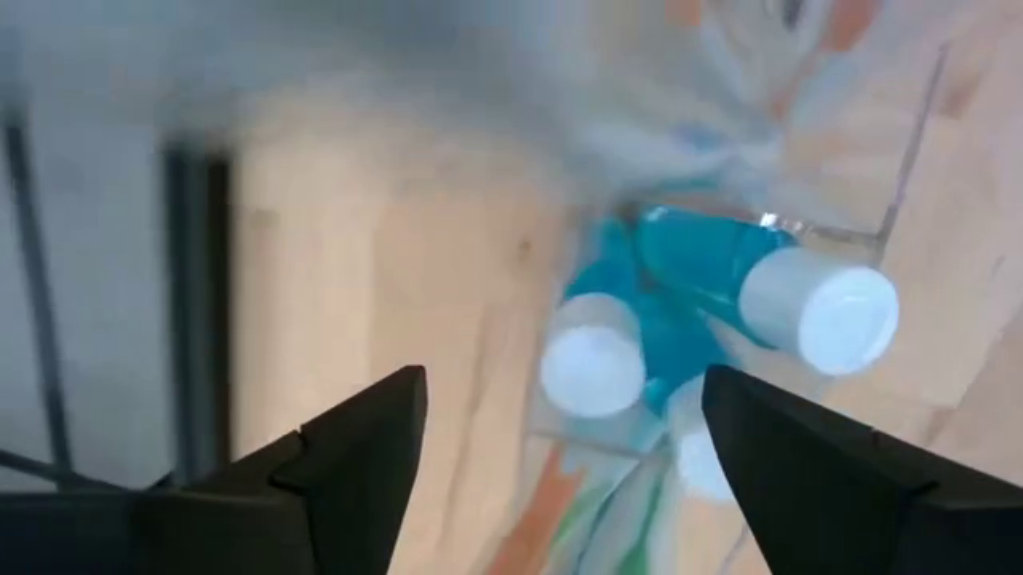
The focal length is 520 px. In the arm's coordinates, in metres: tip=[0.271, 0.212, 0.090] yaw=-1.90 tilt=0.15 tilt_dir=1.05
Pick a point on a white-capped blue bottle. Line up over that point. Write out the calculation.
White-capped blue bottle: at (811, 304)
Where the gripper would land: (571, 327)
Error right in the image ≈ 0.045 m
Error up in the image ≈ 0.021 m
Image right, in the arm's axes = (cos(yaw), sin(yaw)) = (cos(-1.90), sin(-1.90)) = (-0.323, -0.946)
Image up, in the arm's axes = (-sin(yaw), cos(yaw)) = (0.946, -0.323)
Move = error right × image right + error up × image up = 0.045 × (-0.323, -0.946) + 0.021 × (0.946, -0.323) = (0.005, -0.049) m
Target = tip + move = (0.271, 0.212) + (0.005, -0.049) = (0.276, 0.163) m
Length of the move = √(0.005² + (-0.049)²) = 0.049 m
Already lined up (within 0.02 m)? 0.049 ≥ 0.02, so no
